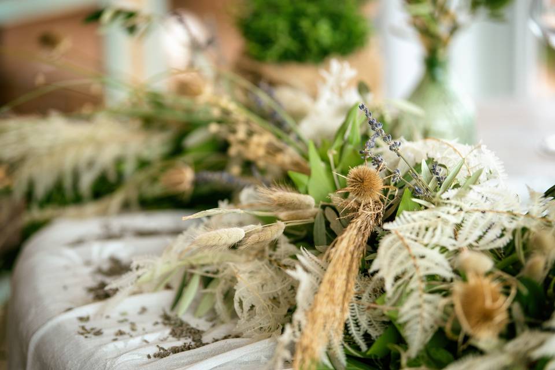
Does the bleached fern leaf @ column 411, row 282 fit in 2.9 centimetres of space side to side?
No

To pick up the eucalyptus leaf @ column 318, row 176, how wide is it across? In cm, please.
2.2 centimetres

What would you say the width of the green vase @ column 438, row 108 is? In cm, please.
10.9 centimetres

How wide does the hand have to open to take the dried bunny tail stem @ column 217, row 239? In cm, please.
1.6 centimetres

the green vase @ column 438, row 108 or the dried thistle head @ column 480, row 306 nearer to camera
The dried thistle head

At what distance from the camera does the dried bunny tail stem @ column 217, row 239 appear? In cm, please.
55.0 centimetres

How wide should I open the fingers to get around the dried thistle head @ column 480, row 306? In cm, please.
4.4 centimetres

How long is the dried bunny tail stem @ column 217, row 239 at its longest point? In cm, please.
5.4 centimetres

